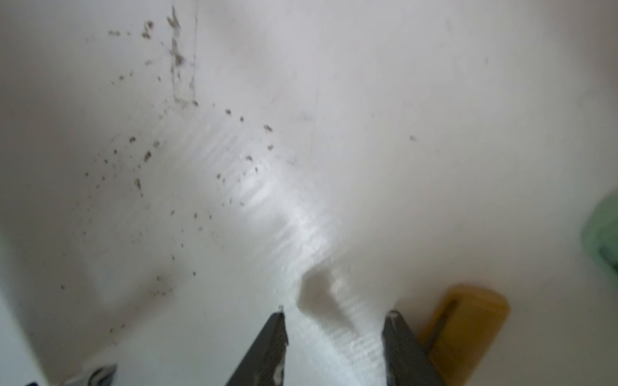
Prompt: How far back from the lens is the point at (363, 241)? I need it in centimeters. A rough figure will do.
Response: roughly 10 centimeters

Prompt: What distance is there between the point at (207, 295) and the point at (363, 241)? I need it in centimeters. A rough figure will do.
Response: roughly 7 centimeters

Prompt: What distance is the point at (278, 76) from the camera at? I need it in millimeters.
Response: roughly 97 millimeters

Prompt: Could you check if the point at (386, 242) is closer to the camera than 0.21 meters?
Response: yes

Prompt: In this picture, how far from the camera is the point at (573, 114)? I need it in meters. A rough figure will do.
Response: roughly 0.07 meters

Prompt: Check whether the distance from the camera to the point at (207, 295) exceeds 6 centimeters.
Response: yes

